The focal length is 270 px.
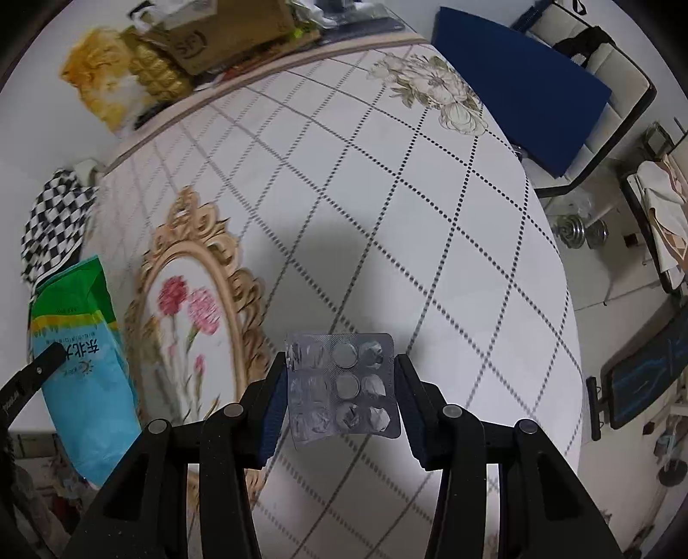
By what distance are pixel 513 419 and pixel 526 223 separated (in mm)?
157

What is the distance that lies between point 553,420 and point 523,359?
6.4cm

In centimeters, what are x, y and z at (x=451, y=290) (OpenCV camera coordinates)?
(8.0, -0.2, 18.3)

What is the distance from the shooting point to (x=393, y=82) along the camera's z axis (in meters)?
0.237

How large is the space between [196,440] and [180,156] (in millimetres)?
376

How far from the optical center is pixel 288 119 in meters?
0.254

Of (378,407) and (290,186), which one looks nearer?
(378,407)

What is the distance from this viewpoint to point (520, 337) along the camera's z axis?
0.538 feet

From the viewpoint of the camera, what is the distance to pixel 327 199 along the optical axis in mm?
219

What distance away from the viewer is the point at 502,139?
197 millimetres

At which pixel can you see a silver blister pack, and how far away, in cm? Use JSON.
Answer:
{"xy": [342, 383], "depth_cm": 10.7}

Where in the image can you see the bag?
(82,357)

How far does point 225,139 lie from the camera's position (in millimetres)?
272

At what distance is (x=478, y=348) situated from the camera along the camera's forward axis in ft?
0.559

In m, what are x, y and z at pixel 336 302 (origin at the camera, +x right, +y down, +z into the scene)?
(-0.004, 0.007, 0.200)

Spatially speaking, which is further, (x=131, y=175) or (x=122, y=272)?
(x=131, y=175)

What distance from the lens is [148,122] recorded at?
34.1 centimetres

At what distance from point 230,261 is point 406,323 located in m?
0.162

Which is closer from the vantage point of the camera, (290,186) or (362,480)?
(362,480)
